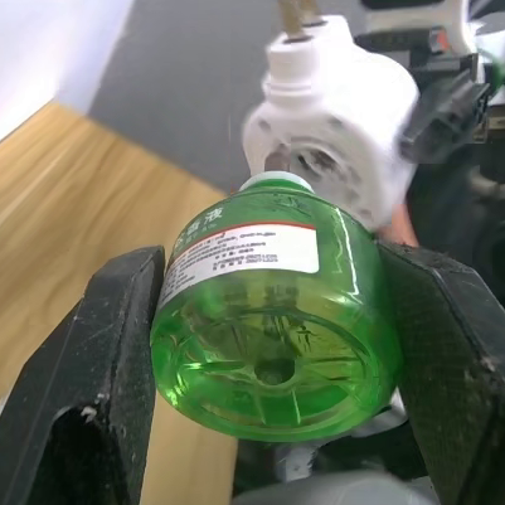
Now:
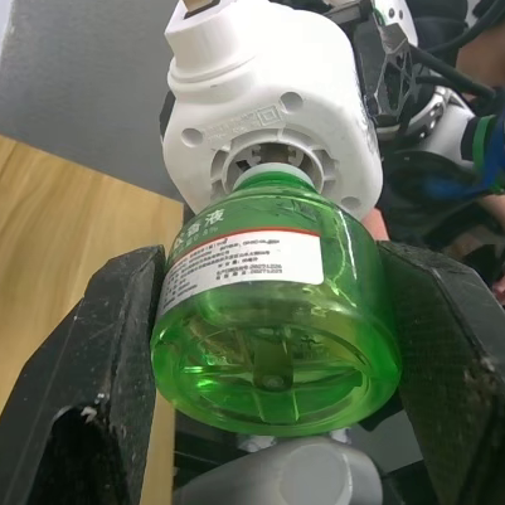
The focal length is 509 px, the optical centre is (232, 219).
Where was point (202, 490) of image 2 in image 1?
out of view
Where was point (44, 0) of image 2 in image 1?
[159, 9]
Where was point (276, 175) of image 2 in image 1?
moved
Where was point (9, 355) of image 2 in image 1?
hidden
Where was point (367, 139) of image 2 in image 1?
moved
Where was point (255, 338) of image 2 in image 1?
on the gripper
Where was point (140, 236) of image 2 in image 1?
hidden
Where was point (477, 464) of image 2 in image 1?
on the gripper
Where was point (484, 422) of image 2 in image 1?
on the gripper
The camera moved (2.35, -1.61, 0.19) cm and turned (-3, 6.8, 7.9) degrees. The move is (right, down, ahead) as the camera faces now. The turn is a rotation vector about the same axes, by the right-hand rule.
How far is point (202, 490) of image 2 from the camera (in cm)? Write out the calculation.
Same point in image 1: out of view, so can't triangulate
Estimated depth ≈ 46.0 cm
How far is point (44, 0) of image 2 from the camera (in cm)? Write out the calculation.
Same point in image 1: (159, 9)
Lens distortion: small
With the camera's turn undone = (159, 9) rotated by (3, -6.8, -7.9) degrees = (62, -12)
Shift in x = 62 - 44 = 18 px
Pixels from centre = 62 - 232 = -170 px
Depth = (focal length · move right - pixels from centre · move ahead) / shift = (509 · 2.35 - (-170) · 0.19) / 18 = (1196.15 - (-32.3)) / 18 = 1228.45 / 18 = 68.2 cm
